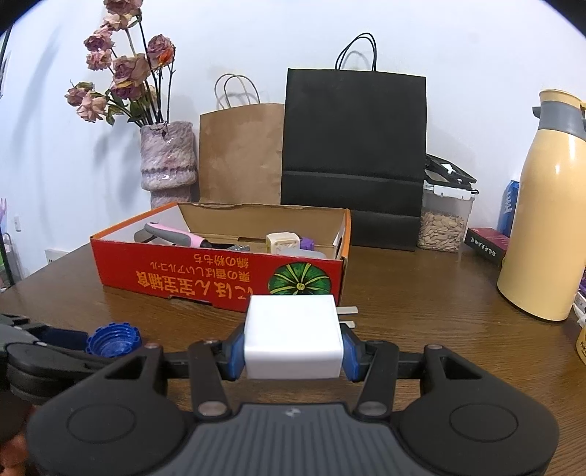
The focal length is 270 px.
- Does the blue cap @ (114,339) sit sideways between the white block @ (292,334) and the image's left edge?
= yes
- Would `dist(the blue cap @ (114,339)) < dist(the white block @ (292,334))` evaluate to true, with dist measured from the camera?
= no
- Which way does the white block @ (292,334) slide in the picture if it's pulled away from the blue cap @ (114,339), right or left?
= right
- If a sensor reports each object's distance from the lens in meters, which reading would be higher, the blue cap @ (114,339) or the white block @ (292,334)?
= the blue cap
